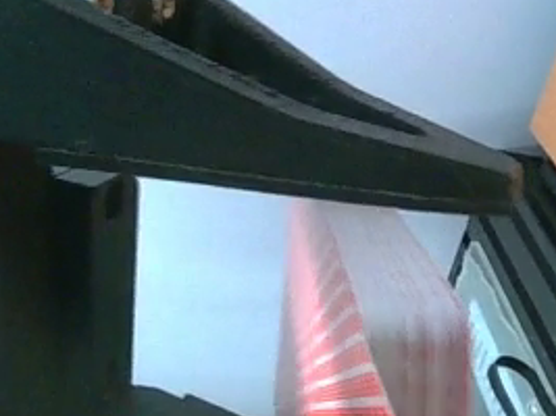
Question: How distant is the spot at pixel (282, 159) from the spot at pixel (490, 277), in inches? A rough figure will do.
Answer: 18 inches.

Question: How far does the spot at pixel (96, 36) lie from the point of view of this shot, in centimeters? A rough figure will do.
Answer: 11 centimeters.

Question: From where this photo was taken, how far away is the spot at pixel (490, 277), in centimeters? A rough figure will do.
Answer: 54 centimeters.

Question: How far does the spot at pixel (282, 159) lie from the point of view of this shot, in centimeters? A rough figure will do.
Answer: 11 centimeters.

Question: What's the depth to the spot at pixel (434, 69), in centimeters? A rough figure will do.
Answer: 54 centimeters.

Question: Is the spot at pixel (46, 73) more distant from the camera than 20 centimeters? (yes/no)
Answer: No.

